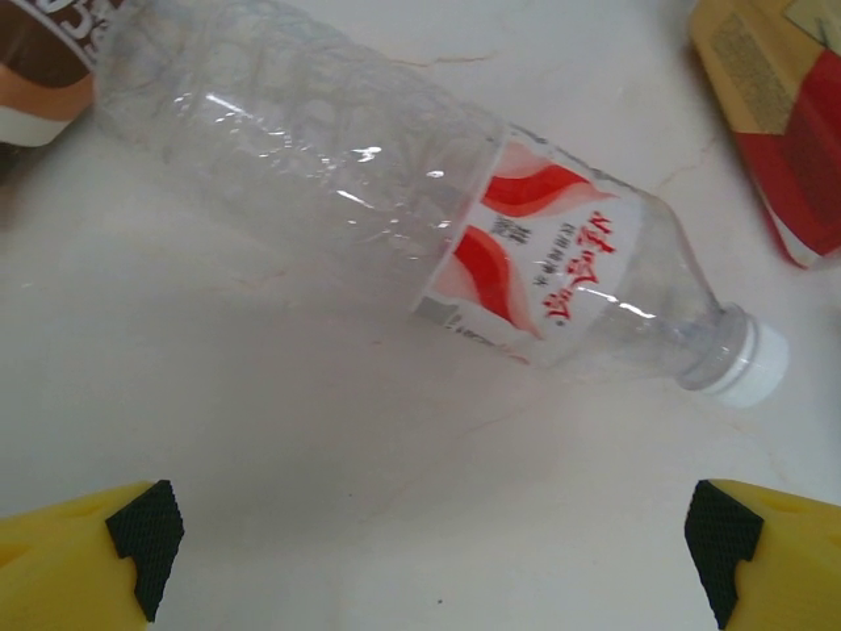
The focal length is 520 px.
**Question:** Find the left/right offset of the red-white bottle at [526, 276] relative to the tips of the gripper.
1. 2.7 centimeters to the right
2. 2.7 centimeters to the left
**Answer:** 1

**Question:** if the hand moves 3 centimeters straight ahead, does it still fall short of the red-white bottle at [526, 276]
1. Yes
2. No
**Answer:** 1

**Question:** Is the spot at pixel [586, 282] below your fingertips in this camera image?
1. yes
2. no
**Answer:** 2

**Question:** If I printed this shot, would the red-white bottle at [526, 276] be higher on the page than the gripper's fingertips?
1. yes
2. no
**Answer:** 1

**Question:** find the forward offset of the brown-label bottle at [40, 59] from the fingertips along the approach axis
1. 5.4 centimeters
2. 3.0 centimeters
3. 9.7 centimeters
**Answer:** 3

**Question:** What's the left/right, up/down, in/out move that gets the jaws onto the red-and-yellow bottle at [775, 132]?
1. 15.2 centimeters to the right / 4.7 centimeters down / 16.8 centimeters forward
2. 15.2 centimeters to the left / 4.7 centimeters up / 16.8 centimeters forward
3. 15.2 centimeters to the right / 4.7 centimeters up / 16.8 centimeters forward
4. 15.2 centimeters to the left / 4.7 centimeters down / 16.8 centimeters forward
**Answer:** 3

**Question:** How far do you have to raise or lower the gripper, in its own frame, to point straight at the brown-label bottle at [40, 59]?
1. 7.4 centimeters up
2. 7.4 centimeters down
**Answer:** 1

